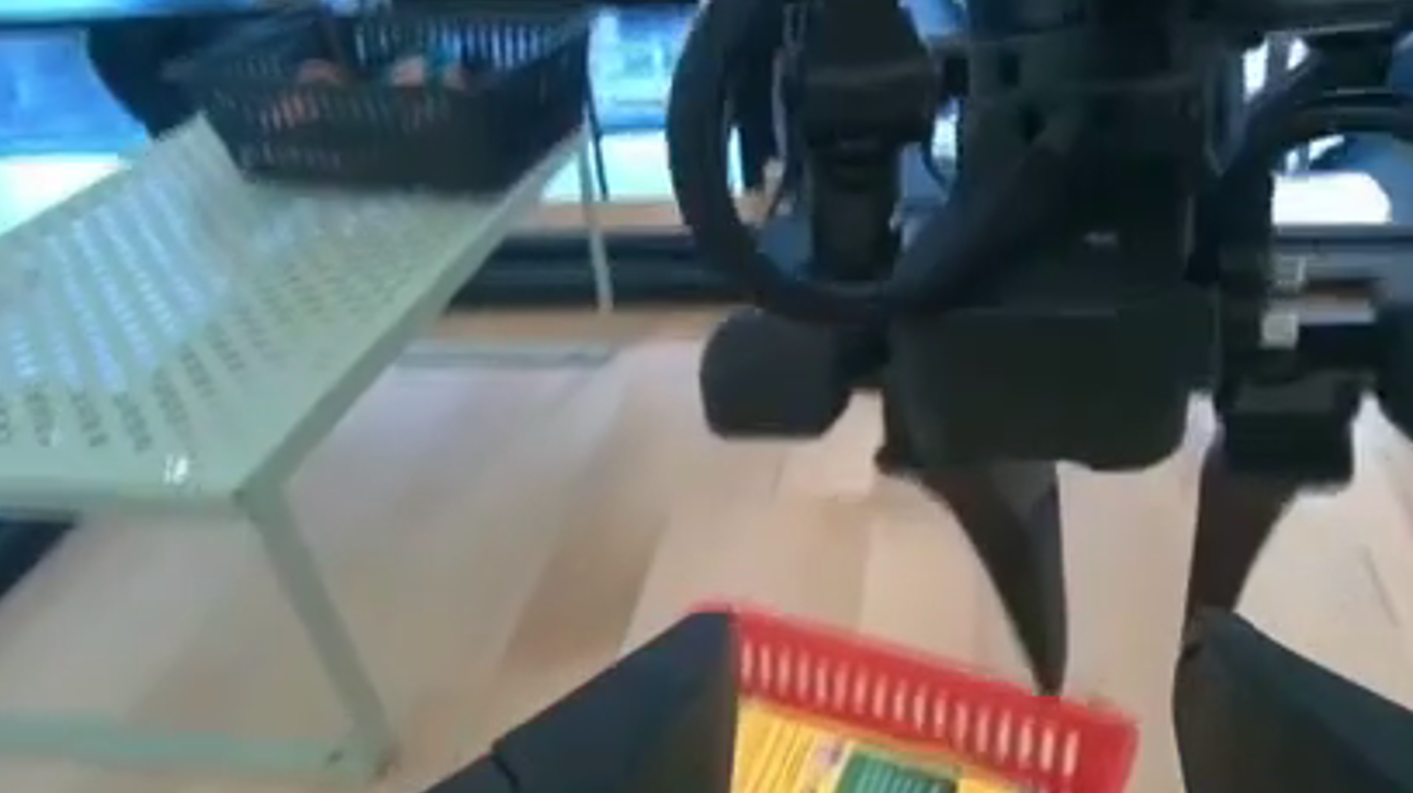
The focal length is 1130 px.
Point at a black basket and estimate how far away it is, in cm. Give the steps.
Position in the image: (320, 126)
Edges: (188, 90), (582, 104)
Span in the image = sqrt((582 - 188)^2 + (104 - 90)^2) = 394 px
True span: about 17.1 cm
Depth = focal length * true span / span in the image = 1130 * 17.1 / 394 = 49.0 cm
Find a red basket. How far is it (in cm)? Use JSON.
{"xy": [1058, 742], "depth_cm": 34.4}
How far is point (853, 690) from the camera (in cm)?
37.4
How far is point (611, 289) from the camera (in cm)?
69.0
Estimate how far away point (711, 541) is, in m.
0.50
